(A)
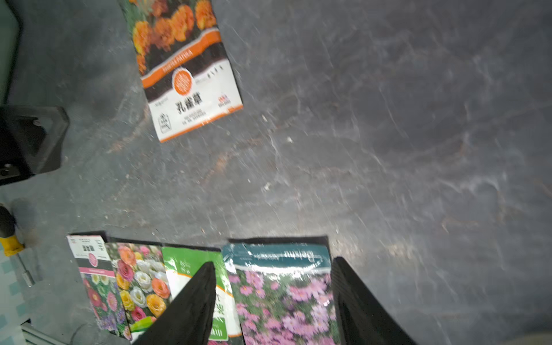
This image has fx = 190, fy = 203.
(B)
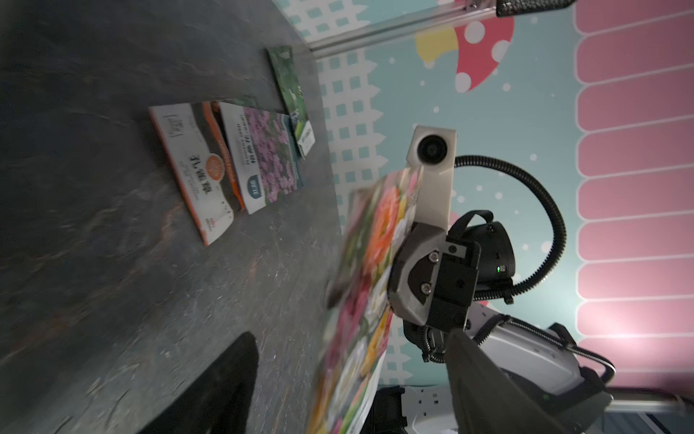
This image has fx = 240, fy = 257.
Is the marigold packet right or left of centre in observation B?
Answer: left
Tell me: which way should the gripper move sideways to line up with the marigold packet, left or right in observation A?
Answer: left
